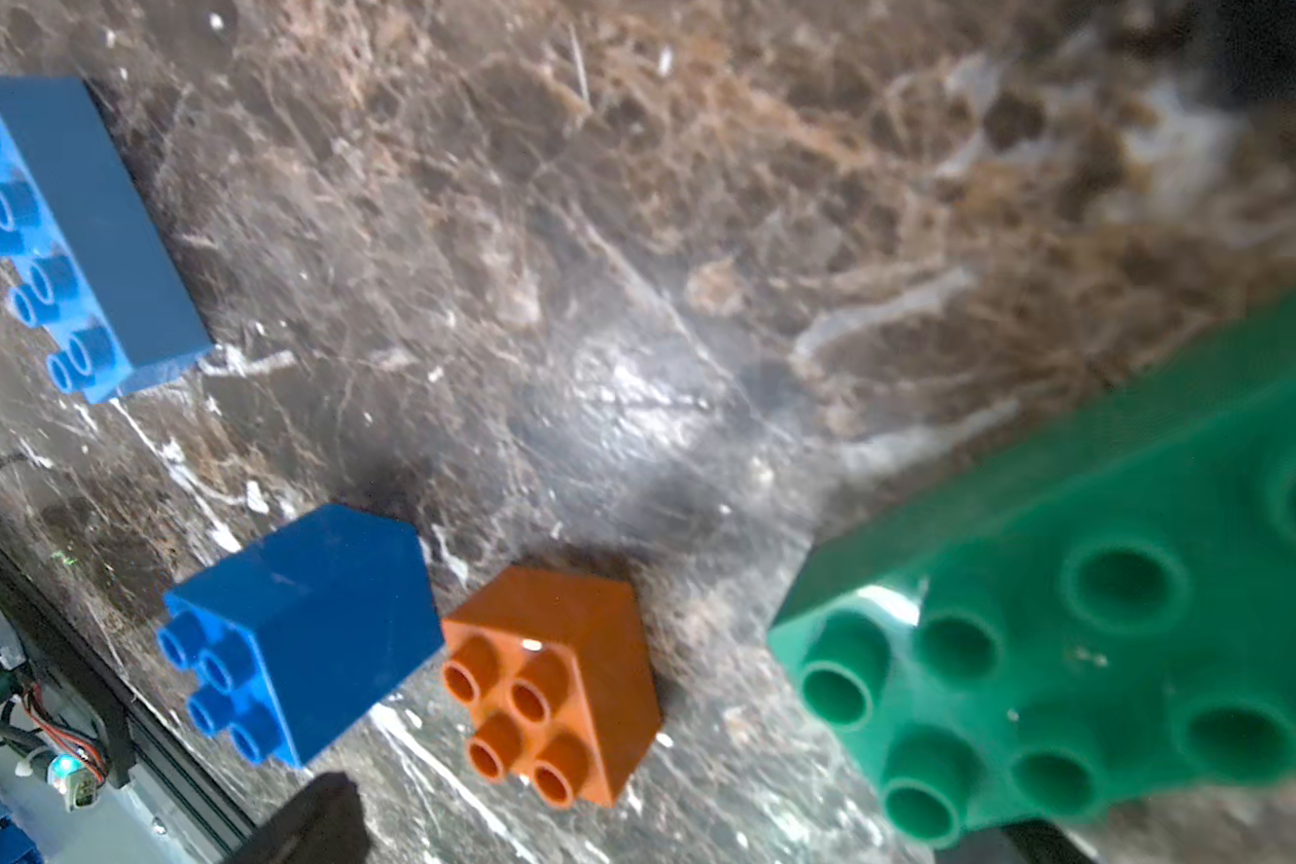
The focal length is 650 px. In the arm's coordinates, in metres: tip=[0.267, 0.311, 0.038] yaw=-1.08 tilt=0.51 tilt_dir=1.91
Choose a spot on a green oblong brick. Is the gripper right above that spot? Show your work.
Green oblong brick: at (1188, 580)
Going straight down, the gripper lands at: (731, 682)
Gap right in the picture ~ 0.050 m
Gap up in the picture ~ 0.051 m
Picture right, in the arm's axes = (cos(yaw), sin(yaw)) = (cos(-1.08), sin(-1.08)) = (0.471, -0.882)
Picture up, in the arm's axes = (-sin(yaw), cos(yaw)) = (0.882, 0.471)
Move = gap right * picture right + gap up * picture up = 0.050 * (0.471, -0.882) + 0.051 * (0.882, 0.471) = (0.069, -0.020) m
New position = tip + move = (0.267, 0.311) + (0.069, -0.020) = (0.336, 0.291) m
Length of the move = sqrt(0.069**2 + (-0.020)**2) = 0.072 m
Lined up (within 0.02 m)? 0.072 >= 0.02, so no
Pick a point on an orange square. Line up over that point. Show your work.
Orange square: at (550, 685)
Going straight down, the gripper lands at: (731, 682)
Gap right in the picture ~ -0.023 m
Gap up in the picture ~ 0.006 m
Picture right, in the arm's axes = (cos(yaw), sin(yaw)) = (cos(-1.08), sin(-1.08)) = (0.471, -0.882)
Picture up, in the arm's axes = (-sin(yaw), cos(yaw)) = (0.882, 0.471)
Move = gap right * picture right + gap up * picture up = -0.023 * (0.471, -0.882) + 0.006 * (0.882, 0.471) = (-0.006, 0.023) m
New position = tip + move = (0.267, 0.311) + (-0.006, 0.023) = (0.261, 0.334) m
Length of the move = sqrt((-0.006)**2 + 0.023**2) = 0.024 m
Lined up to begin with (within 0.02 m)? 0.024 >= 0.02, so no
